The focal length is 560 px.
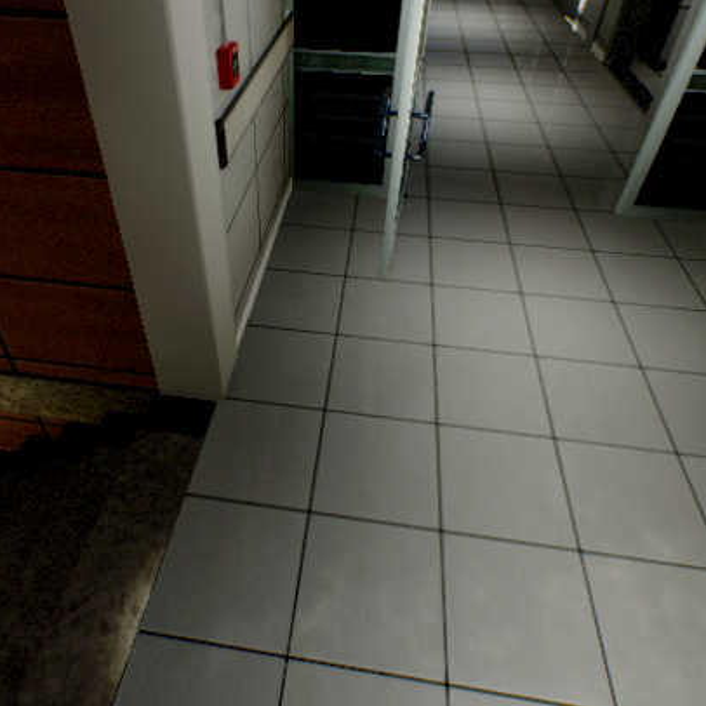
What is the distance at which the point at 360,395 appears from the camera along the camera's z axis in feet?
8.64

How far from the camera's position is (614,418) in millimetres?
2658

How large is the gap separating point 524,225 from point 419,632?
106 inches

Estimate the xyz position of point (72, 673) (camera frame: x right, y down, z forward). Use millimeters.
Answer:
(-883, 993, 1762)

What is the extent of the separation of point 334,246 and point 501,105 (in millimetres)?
2907

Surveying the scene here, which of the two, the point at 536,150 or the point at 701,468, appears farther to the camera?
the point at 536,150

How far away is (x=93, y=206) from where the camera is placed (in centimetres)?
187

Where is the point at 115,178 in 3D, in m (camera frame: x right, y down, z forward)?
(-0.80, -0.59, 1.75)

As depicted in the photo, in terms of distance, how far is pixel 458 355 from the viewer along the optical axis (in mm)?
2864

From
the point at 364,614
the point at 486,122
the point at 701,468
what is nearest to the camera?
the point at 364,614

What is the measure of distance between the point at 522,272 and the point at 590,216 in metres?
0.90

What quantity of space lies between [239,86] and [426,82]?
12.9ft

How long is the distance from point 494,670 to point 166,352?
1650mm

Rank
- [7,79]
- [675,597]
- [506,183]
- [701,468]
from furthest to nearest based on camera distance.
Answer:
[506,183]
[701,468]
[675,597]
[7,79]

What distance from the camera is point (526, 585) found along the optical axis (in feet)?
6.88

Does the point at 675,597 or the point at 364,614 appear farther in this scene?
the point at 675,597

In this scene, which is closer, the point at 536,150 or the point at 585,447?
the point at 585,447

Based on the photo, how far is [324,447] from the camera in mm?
2419

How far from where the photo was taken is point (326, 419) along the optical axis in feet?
8.27

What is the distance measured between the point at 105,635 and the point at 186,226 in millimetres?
1380

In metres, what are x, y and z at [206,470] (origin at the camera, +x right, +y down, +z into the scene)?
(-0.61, 0.47, 2.29)

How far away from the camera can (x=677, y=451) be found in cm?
256

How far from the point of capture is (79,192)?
6.01 ft
